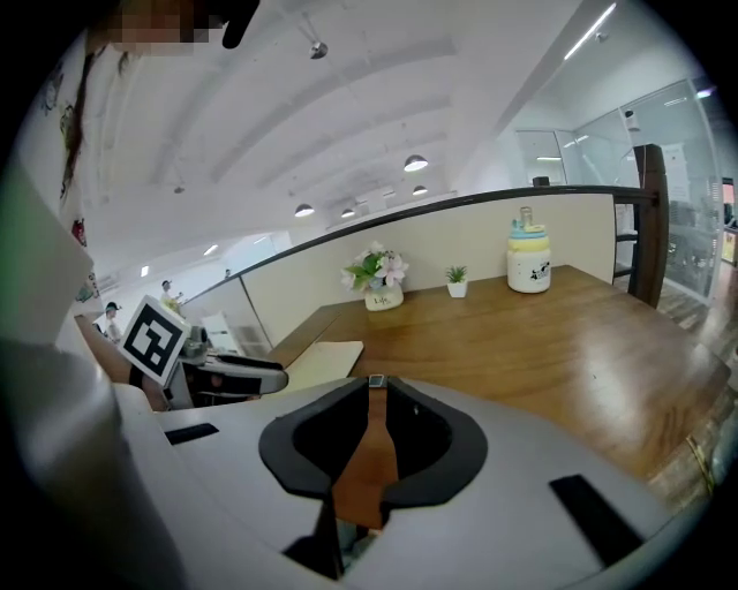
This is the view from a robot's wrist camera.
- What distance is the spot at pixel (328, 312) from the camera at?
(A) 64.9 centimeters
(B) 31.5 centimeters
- A
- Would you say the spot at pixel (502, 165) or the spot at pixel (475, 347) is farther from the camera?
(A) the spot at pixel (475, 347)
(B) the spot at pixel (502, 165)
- B
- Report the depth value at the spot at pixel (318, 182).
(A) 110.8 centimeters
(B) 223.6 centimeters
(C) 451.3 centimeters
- C
